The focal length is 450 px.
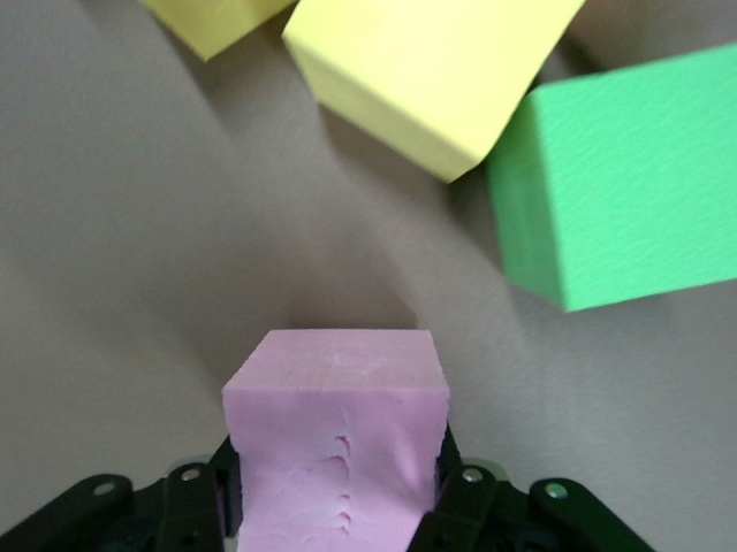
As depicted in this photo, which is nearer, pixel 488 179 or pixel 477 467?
pixel 477 467

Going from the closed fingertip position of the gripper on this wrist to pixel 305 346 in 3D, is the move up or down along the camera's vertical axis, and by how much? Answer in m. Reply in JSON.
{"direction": "up", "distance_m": 0.040}

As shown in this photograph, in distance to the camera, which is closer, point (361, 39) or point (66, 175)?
point (361, 39)

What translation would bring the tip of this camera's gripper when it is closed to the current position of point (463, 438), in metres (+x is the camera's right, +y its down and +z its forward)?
(0.050, 0.007, 0.029)

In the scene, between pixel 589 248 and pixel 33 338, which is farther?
pixel 33 338

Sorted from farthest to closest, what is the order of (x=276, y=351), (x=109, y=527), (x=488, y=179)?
(x=488, y=179) → (x=276, y=351) → (x=109, y=527)

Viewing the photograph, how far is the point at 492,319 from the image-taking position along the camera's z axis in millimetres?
186

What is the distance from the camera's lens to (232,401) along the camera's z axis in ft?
0.401

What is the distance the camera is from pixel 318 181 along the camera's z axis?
179 millimetres

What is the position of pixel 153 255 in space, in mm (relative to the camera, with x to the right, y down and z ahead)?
(-90, -10, 183)

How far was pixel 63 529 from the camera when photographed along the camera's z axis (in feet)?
0.303

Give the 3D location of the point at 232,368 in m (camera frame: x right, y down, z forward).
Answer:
(-0.060, 0.037, 0.190)

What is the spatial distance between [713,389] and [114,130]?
0.271 meters

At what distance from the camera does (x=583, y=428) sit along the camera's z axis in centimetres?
19.3

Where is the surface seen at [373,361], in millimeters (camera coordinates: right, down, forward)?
(0, 25, 138)

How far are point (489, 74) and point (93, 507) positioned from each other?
141 millimetres

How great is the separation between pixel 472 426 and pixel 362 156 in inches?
4.84

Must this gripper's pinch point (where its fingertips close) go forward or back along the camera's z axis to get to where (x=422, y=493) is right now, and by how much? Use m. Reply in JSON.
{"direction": "back", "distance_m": 0.035}

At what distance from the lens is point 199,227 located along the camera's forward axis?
182 mm

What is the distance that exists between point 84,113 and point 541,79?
18.1 cm

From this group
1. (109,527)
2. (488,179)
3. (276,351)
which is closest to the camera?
(109,527)

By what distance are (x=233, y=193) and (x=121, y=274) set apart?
0.058 meters

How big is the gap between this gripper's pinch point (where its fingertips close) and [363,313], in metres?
0.054

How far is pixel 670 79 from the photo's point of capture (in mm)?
114

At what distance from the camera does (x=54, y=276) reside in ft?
0.606

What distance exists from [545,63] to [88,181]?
0.188 m

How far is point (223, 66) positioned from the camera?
17.3 cm
